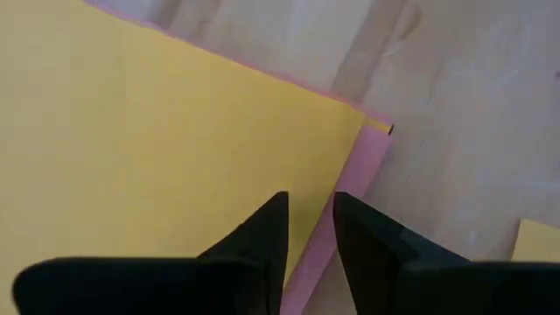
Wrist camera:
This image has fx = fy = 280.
- is point (443, 45) further away than 10 inches from cam
[A] No
[B] Yes
- [A] No
- I'd like the distance from the camera to point (176, 213).
[A] 9.9 inches
[B] 5.0 inches
- [B] 5.0 inches
- Looking at this photo, what's the depth of point (0, 199)?
[A] 2.1 inches
[B] 5.9 inches
[C] 1.3 inches
[D] 3.5 inches
- [B] 5.9 inches
